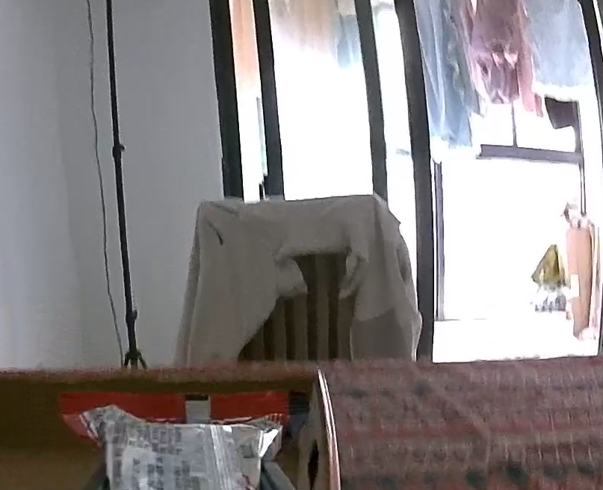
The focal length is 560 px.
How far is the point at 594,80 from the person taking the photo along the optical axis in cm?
213.7

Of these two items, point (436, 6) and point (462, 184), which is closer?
point (436, 6)

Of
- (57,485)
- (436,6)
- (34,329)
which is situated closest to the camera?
(57,485)

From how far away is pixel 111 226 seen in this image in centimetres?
192.9

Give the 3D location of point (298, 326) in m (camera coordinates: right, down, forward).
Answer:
(-0.006, 0.185, 1.270)

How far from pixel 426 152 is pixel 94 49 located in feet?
4.25

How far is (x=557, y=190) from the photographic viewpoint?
12.295 ft

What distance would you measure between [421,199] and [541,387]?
158.9cm

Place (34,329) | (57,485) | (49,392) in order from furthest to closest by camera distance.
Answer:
(34,329), (49,392), (57,485)

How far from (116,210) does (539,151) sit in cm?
301.5

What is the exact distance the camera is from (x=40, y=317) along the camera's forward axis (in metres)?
1.64

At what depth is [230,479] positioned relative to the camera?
0.381 ft

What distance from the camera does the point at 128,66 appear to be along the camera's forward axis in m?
1.94

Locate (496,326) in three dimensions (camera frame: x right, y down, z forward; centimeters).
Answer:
(136.5, 51.0, 366.8)

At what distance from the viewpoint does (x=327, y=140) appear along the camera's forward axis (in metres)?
2.18

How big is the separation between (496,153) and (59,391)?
3660 mm

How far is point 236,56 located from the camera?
210.1cm

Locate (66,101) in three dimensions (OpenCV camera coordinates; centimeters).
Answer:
(-84.7, -56.9, 191.0)

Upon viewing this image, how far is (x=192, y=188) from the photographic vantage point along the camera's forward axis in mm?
2009

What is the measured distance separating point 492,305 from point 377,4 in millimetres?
2297

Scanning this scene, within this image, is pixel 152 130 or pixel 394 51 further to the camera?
pixel 394 51

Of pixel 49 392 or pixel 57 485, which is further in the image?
pixel 49 392

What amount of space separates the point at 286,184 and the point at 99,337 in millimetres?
920
